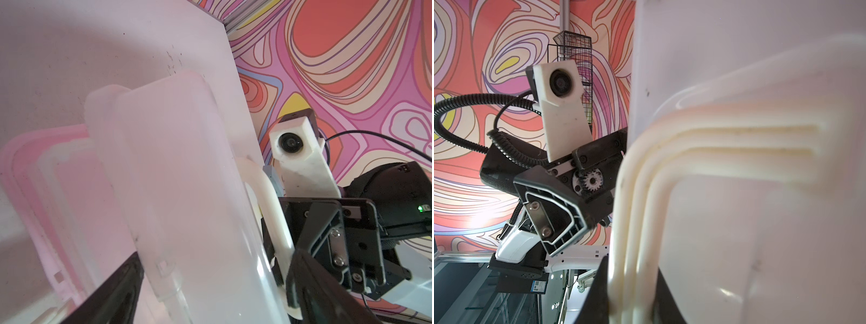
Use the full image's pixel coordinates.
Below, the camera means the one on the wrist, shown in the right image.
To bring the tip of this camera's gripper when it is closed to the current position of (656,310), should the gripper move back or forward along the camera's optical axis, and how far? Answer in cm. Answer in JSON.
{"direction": "back", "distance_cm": 3.4}

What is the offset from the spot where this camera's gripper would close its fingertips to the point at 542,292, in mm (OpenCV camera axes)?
(-261, 262, 338)

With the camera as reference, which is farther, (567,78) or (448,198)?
(448,198)

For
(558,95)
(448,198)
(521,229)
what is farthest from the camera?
(448,198)

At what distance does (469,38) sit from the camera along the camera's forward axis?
0.556 metres

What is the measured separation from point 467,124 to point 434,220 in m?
0.426

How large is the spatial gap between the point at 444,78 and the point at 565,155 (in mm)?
812

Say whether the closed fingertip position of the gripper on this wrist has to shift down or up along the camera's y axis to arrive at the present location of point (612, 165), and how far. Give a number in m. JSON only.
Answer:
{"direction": "up", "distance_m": 0.047}

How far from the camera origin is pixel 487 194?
674 millimetres

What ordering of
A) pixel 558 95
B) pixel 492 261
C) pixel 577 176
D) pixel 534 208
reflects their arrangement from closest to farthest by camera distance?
pixel 534 208
pixel 558 95
pixel 577 176
pixel 492 261

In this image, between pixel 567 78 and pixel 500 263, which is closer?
pixel 567 78

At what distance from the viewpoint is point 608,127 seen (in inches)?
28.84

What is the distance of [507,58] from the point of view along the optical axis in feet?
1.948

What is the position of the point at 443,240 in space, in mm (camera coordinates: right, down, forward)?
(-901, 325, 678)

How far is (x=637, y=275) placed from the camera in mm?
61

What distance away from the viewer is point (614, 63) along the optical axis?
68.5cm

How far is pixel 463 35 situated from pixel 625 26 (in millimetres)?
570

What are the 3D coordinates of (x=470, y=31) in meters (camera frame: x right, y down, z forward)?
(-0.627, -0.431, 0.552)

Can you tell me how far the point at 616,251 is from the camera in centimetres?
6.0

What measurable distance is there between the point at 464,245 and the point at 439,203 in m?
0.201

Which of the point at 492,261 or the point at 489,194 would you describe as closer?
the point at 492,261

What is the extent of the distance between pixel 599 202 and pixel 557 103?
93mm

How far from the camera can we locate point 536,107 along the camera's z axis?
6.34 inches

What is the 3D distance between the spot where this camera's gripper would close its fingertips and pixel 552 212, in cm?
7.3

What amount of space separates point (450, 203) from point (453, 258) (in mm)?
246

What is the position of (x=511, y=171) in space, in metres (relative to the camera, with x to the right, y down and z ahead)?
(-0.159, 0.010, 0.189)

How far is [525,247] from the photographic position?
1.026 ft
